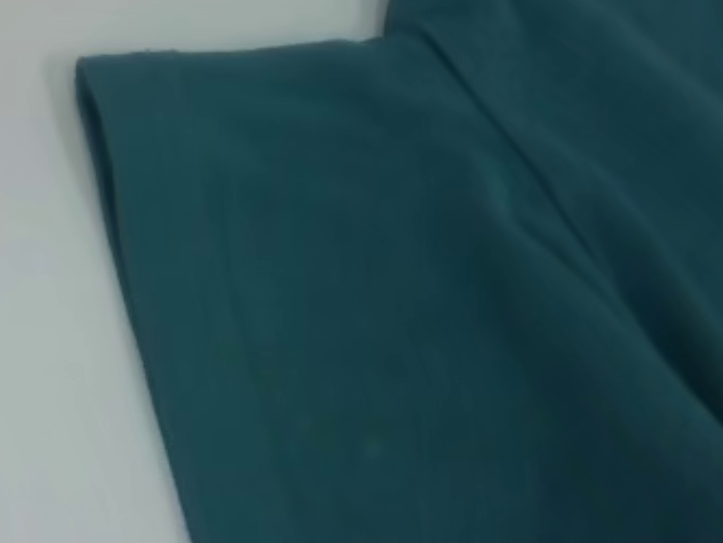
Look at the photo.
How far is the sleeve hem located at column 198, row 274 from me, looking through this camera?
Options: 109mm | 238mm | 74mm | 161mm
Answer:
238mm
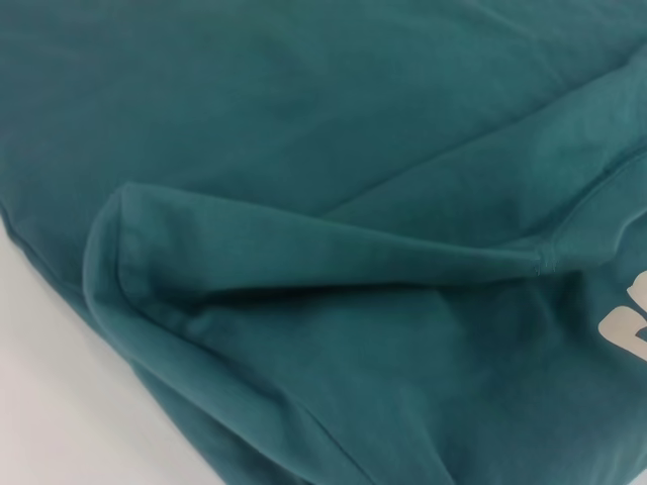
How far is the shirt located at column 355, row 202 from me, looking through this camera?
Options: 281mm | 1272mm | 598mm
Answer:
281mm
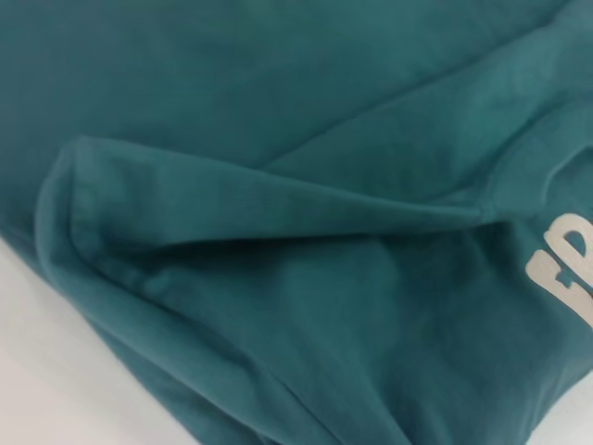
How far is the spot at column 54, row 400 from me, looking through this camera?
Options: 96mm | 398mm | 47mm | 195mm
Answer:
195mm
